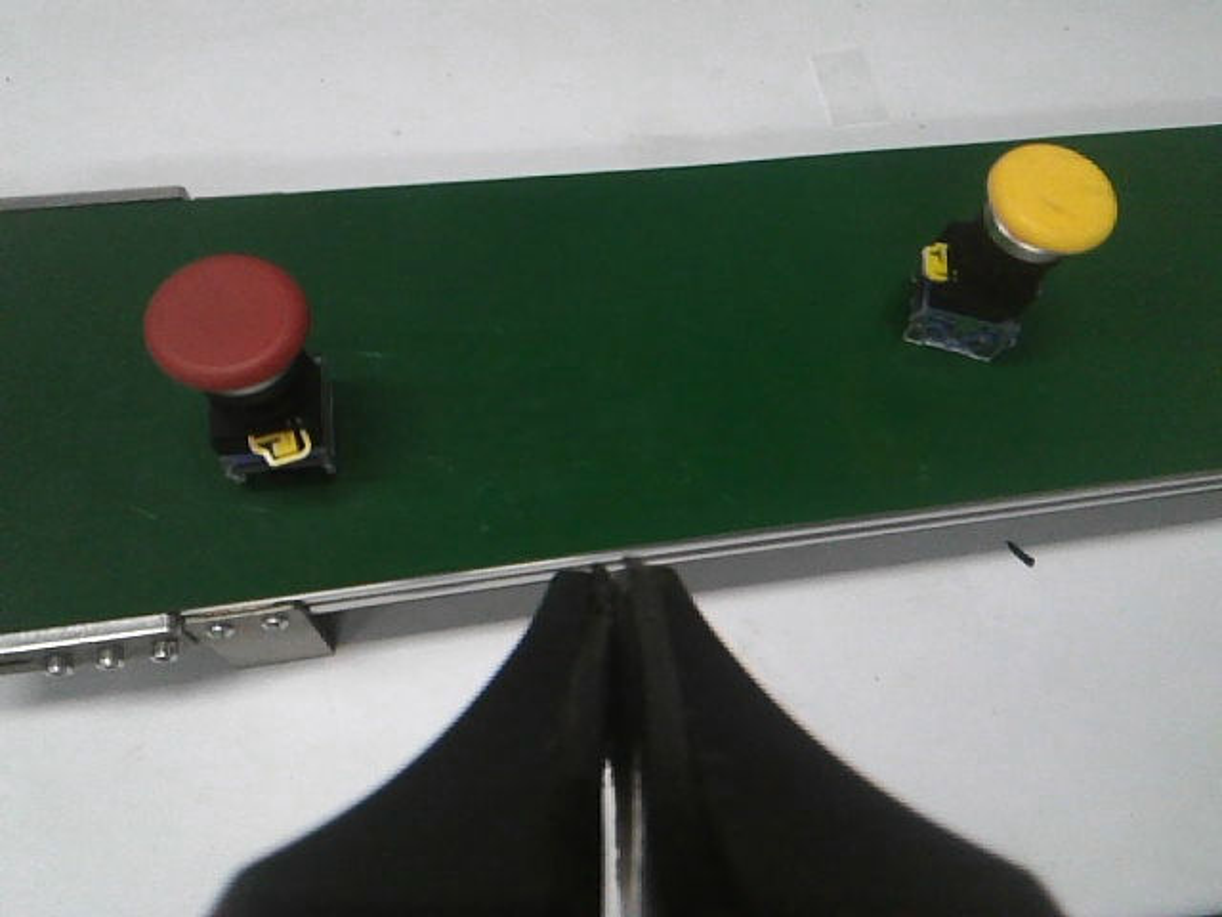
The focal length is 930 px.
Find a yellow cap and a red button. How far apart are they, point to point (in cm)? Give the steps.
Yellow cap: at (1051, 195), depth ≈ 28.2 cm
Red button: at (226, 319), depth ≈ 23.7 cm
Offset in the image plane ≈ 23.2 cm
Depth offset = 28.2 - 23.7 = 4.5 cm
Total distance = √(offset in the image plane² + depth offset²) = √(23.2² + 4.5²) = 23.6 cm
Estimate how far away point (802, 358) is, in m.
0.33
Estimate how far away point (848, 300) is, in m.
0.34
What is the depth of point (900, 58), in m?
0.49
